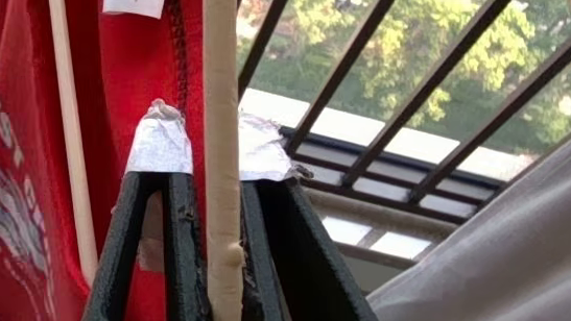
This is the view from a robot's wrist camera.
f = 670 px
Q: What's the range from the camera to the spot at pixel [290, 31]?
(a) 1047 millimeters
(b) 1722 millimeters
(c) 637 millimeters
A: (a) 1047 millimeters
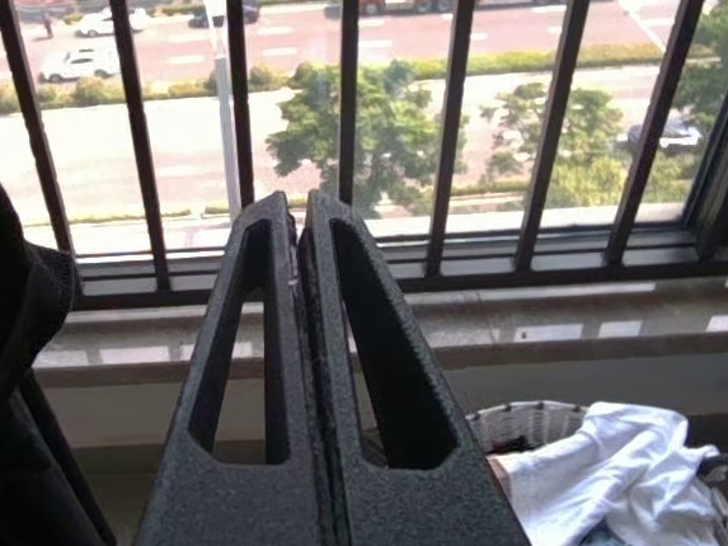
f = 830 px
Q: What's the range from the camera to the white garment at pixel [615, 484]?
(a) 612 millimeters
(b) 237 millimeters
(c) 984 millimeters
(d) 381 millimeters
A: (c) 984 millimeters
